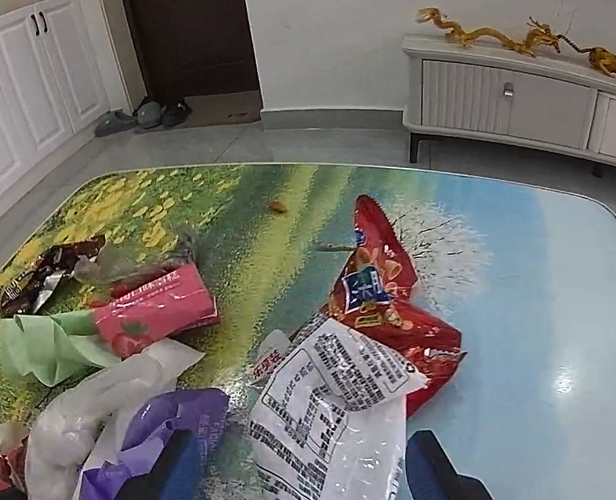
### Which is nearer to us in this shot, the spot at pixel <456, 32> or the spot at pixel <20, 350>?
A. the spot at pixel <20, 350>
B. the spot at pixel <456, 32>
A

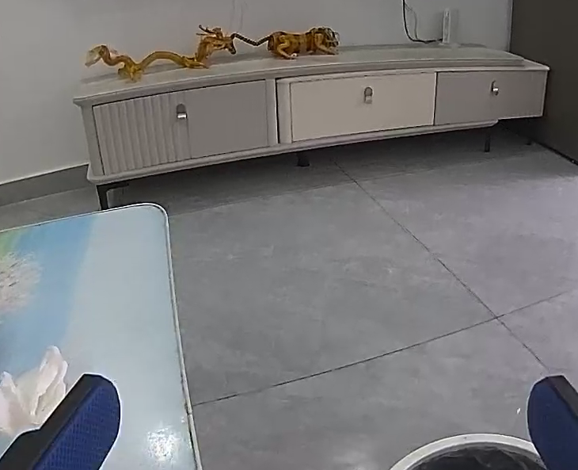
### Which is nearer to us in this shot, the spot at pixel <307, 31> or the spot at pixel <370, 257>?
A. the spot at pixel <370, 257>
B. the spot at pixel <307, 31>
A

